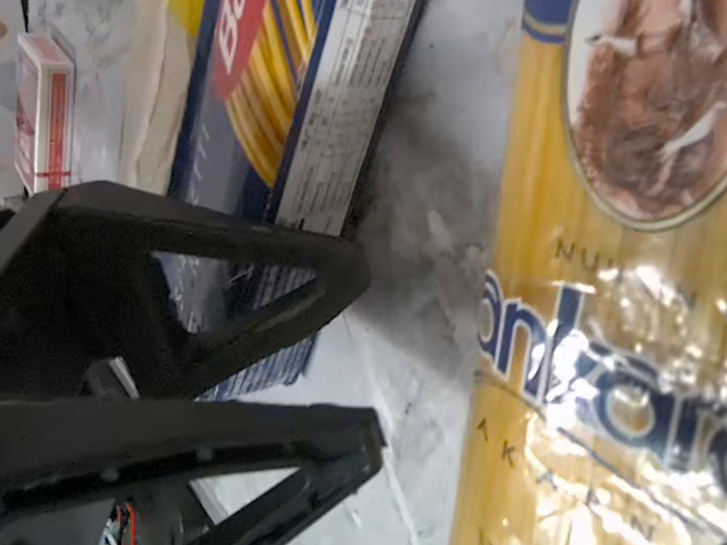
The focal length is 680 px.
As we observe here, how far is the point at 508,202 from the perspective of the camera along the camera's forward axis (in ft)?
0.445

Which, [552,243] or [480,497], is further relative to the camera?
[480,497]

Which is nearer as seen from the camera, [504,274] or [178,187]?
[504,274]

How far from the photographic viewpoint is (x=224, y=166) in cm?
21.7

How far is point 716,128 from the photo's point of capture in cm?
9.4

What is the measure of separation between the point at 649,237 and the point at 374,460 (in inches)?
2.91

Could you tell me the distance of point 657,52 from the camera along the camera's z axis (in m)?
0.100

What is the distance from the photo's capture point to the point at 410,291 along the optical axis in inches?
8.23

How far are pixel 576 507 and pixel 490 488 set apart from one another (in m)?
0.023

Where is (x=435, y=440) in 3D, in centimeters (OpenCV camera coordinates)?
(2.3, 4.6, 20.8)

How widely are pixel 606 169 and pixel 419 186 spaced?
92mm

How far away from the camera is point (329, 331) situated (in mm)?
250

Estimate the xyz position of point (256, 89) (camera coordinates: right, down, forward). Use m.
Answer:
(-0.027, -0.048, 0.196)

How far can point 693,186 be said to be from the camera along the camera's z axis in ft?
0.323

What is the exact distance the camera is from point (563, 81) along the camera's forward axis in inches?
4.62

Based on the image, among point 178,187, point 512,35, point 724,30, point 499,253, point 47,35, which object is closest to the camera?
point 724,30

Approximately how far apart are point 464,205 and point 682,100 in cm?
8.9

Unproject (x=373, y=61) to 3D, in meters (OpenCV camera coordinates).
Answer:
(0.004, -0.055, 0.187)

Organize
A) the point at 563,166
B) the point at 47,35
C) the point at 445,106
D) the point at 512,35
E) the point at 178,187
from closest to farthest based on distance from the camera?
the point at 563,166
the point at 512,35
the point at 445,106
the point at 178,187
the point at 47,35

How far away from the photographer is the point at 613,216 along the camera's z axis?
0.112m

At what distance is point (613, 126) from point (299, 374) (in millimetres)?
177

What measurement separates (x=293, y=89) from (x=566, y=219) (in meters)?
0.096

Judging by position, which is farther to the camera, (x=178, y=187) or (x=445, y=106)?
(x=178, y=187)
